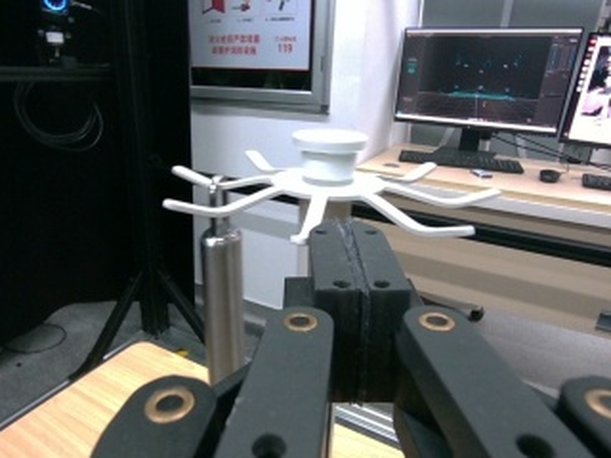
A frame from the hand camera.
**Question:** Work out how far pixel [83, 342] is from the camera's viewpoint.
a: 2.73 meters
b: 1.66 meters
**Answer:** b

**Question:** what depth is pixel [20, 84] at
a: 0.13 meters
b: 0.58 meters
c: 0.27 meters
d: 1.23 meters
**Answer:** d

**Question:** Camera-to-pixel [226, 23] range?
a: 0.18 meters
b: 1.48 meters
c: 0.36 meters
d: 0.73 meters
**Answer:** b

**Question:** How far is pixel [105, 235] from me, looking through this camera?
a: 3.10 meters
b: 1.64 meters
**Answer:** b

